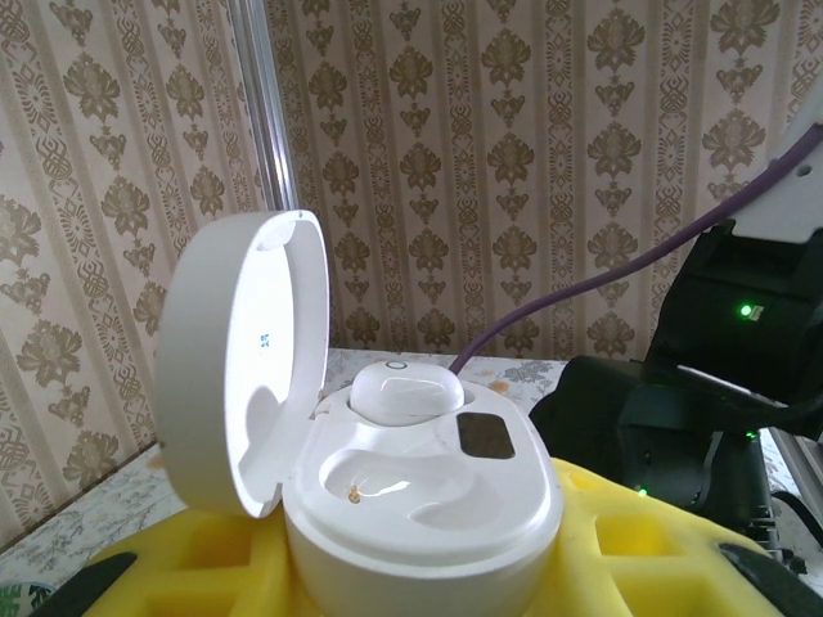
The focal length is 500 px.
the charging case located at (430, 517) depth estimate - 62mm
nearest pick (the lid located at (210, 372), the earbud located at (392, 392)) - the lid
the earbud located at (392, 392) measured length - 20mm
